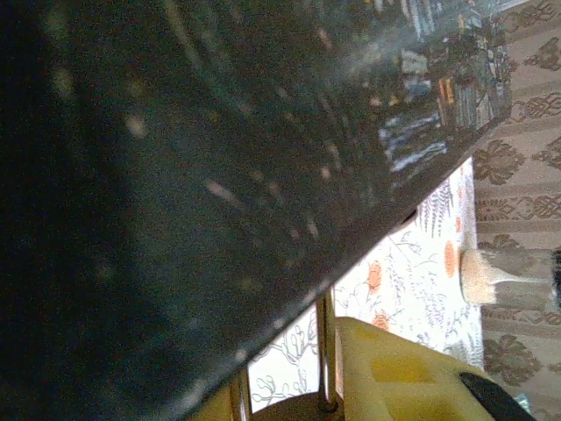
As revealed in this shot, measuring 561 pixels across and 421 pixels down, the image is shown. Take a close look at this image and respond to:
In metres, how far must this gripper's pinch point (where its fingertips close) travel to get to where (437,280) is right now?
0.272

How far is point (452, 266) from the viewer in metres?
0.364

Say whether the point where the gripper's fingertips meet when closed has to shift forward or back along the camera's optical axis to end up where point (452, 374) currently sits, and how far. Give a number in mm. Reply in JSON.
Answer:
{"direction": "back", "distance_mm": 32}

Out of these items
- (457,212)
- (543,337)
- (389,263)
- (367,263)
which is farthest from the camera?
(543,337)

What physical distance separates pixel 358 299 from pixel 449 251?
199 mm

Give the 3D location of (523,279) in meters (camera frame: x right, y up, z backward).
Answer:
(0.248, -0.071, -0.349)

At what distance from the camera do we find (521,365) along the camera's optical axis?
0.457 m

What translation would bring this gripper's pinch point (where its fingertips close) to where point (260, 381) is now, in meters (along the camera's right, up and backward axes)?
(-0.011, -0.036, -0.045)

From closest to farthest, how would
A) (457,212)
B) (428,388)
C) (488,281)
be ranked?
(428,388)
(488,281)
(457,212)

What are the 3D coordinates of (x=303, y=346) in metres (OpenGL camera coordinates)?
(0.010, -0.064, -0.162)

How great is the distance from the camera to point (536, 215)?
46.5 cm

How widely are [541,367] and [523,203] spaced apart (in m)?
0.219

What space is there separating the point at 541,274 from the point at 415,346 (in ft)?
1.151

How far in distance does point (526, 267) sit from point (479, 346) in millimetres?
145

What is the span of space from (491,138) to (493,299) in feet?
0.864

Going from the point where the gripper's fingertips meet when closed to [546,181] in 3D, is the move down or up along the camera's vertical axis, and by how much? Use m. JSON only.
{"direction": "up", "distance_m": 0.075}

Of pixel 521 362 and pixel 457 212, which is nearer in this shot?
pixel 457 212

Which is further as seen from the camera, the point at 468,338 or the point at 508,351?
the point at 508,351

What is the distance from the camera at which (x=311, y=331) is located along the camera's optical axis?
167 millimetres

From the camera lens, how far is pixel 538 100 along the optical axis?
1.567 feet

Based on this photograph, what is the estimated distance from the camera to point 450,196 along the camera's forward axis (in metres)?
0.374

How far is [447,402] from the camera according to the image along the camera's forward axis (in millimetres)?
57

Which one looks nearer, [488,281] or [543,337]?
[488,281]

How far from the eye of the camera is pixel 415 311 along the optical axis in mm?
275

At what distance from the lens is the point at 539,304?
34.3cm

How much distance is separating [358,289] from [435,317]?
0.493 feet

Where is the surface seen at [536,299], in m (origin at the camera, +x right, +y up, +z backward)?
(0.257, -0.090, -0.343)
